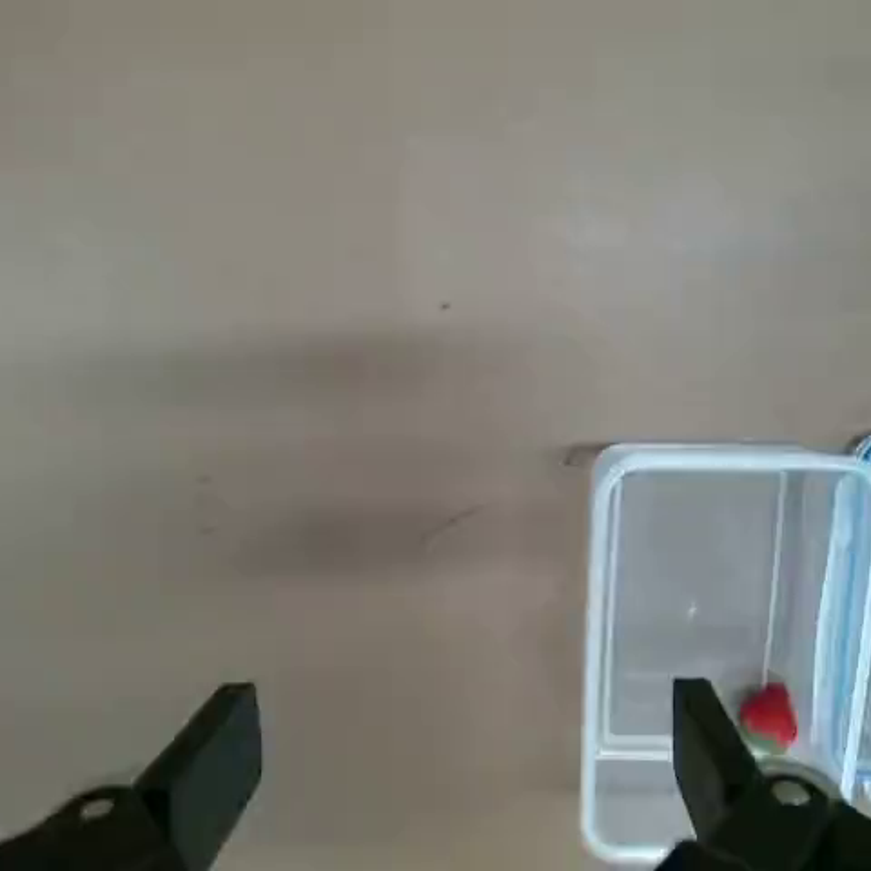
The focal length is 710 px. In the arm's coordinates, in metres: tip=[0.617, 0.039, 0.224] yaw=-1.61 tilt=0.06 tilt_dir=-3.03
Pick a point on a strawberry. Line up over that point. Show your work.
Strawberry: at (768, 721)
Where the gripper would land: (491, 469)
Gap right in the picture ≈ 0.150 m
Gap up in the picture ≈ -0.139 m
Picture right, in the arm's axes = (cos(yaw), sin(yaw)) = (cos(-1.61), sin(-1.61)) = (-0.039, -0.999)
Picture up, in the arm's axes = (-sin(yaw), cos(yaw)) = (0.999, -0.039)
Move = gap right · picture right + gap up · picture up = 0.150 · (-0.039, -0.999) + (-0.139) · (0.999, -0.039) = (-0.145, -0.144) m
Target = tip + move = (0.617, 0.039) + (-0.145, -0.144) = (0.472, -0.105) m
Length of the move = √((-0.145)² + (-0.144)²) = 0.204 m
Lined up before moving (within 0.02 m)? 0.204 ≥ 0.02, so no
